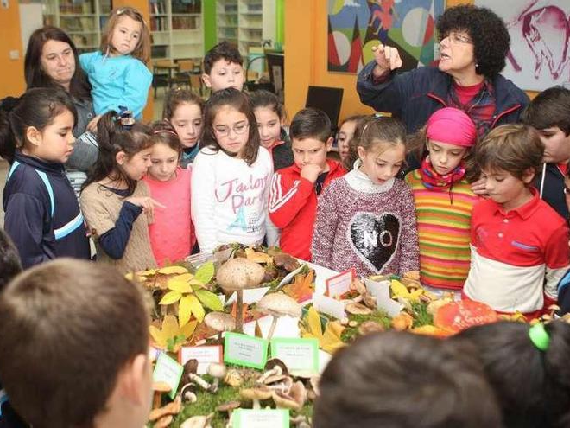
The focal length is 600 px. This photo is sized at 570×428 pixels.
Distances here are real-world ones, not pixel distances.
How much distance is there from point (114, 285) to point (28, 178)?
1430mm

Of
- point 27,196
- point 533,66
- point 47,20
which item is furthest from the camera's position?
point 47,20

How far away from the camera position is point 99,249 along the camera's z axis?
2.60 metres

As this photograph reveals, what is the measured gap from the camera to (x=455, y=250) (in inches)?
95.8

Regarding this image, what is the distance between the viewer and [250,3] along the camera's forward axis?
39.0 feet

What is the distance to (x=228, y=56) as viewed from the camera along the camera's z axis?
10.8 ft

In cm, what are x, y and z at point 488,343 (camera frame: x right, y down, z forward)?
(34, 22, 101)

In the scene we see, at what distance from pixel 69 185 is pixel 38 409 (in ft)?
5.10

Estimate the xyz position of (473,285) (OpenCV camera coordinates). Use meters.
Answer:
(0.72, 0.27, 2.31)

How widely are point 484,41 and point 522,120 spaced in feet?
1.19

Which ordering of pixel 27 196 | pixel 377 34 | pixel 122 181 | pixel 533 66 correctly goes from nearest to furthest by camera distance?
pixel 27 196
pixel 122 181
pixel 533 66
pixel 377 34

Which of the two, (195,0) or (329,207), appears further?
(195,0)

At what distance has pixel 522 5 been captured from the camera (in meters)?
4.40

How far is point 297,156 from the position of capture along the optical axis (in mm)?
2813

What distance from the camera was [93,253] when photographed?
13.0ft

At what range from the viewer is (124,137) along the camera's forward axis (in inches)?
97.6

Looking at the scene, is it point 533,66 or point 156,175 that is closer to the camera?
point 156,175

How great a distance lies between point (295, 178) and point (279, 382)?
1327mm

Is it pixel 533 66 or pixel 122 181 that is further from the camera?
pixel 533 66

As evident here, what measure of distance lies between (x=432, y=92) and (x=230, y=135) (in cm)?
91

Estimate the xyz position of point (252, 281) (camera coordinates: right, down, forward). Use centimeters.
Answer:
(-11, 22, 196)

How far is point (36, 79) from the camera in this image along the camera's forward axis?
297cm

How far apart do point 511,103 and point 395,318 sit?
121cm
